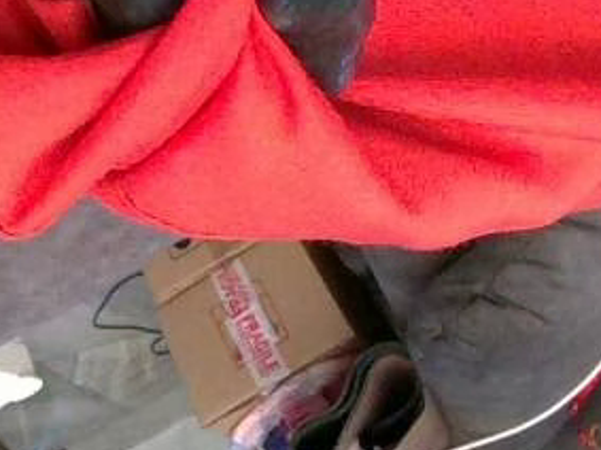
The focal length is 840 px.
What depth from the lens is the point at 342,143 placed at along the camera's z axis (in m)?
0.085

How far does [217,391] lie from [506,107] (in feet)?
3.320

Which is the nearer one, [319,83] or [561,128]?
[319,83]

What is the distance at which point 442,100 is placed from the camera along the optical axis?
0.114 m

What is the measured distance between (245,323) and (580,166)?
99.2cm

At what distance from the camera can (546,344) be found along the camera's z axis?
87.8 cm

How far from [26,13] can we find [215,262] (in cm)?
108.0

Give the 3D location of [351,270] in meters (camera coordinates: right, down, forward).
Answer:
(0.063, 0.058, 1.118)

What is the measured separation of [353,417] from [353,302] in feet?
0.508

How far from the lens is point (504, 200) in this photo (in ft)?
0.386

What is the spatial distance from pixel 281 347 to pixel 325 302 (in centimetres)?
8.0

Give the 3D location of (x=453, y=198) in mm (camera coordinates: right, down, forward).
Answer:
(19, -4, 110)

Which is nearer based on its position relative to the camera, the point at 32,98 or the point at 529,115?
the point at 32,98

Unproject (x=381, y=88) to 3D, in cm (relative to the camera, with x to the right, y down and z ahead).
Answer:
(1.0, -1.8, 11.0)

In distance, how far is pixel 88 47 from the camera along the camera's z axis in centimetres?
7.4

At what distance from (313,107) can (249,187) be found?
13 mm

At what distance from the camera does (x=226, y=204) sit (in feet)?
0.301

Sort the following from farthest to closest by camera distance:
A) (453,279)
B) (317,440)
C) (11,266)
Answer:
(317,440), (453,279), (11,266)

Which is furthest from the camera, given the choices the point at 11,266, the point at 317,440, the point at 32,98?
the point at 317,440

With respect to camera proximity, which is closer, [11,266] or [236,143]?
[236,143]

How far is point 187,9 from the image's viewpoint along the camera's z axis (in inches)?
2.61

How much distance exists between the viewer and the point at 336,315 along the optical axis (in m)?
1.077

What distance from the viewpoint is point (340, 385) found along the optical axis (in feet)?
3.476
